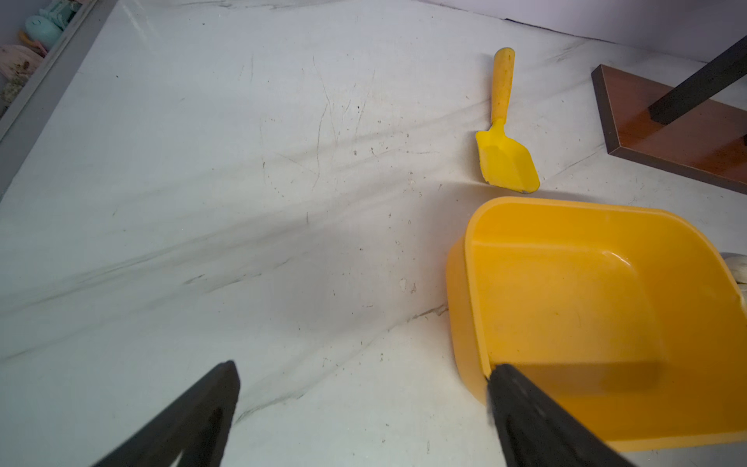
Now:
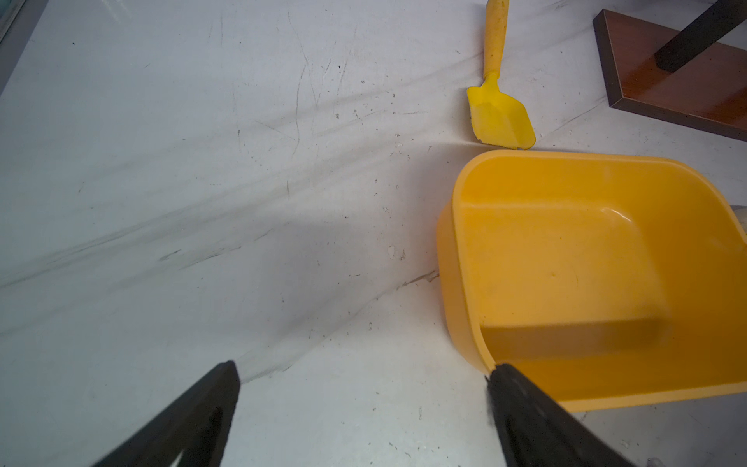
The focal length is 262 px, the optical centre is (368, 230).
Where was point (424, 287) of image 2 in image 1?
[433, 320]
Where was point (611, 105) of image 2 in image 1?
[609, 152]
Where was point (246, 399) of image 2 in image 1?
[260, 425]
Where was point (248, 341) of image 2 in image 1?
[265, 367]
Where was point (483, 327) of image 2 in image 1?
[491, 362]
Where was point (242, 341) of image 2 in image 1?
[259, 366]
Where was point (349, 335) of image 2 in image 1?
[361, 365]
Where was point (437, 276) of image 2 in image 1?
[446, 310]
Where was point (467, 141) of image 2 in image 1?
[475, 181]
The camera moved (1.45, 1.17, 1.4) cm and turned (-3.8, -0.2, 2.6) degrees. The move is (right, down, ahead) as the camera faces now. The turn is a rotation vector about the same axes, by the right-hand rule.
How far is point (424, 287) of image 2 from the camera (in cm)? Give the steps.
In image 1: (433, 320)
Lens distortion: small
With the camera's turn undone = (433, 320) rotated by (3.8, 0.2, -2.6) degrees = (436, 298)
Parallax in x = 436 − 424 = 12 px
Pixels from centre = 436 − 368 = 68 px
Depth = (focal length × move right − pixels from centre × move ahead) ÷ parallax = (262 × 1.45 − 68 × 1.4) ÷ 12 = (379.9 − 95.2) ÷ 12 = 284.7 ÷ 12 = 23.7 cm
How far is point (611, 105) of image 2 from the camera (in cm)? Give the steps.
In image 1: (609, 152)
Lens distortion: small, but non-square pixels can throw off triangulation
Estimated depth ≈ 33.0 cm
